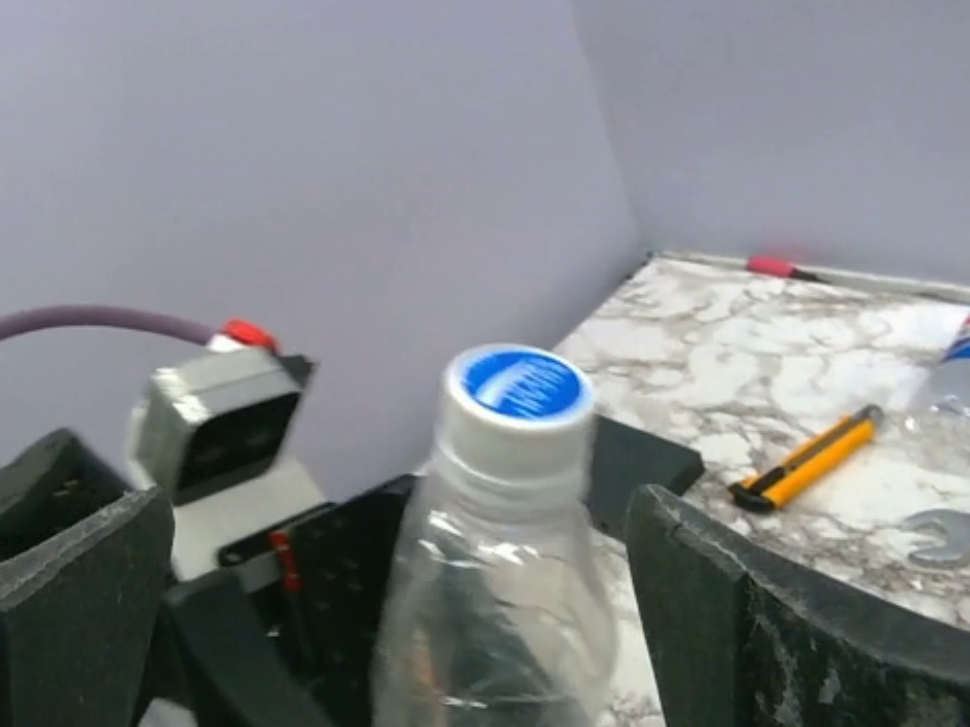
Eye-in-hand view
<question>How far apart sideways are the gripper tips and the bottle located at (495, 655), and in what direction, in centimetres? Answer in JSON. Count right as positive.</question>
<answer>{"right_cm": 2.1}</answer>
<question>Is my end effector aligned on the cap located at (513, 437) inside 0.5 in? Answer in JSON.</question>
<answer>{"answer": false}</answer>
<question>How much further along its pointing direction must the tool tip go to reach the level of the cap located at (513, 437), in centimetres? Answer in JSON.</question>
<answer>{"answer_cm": 1.5}</answer>
